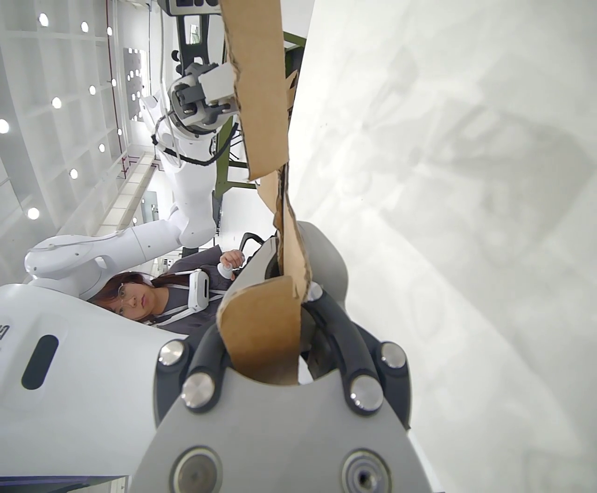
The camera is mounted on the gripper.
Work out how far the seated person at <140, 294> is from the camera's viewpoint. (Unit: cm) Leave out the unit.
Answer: 73.6
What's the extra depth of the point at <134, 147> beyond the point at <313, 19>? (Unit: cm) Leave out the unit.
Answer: 561.5
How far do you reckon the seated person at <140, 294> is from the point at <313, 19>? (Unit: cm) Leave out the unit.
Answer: 92.7
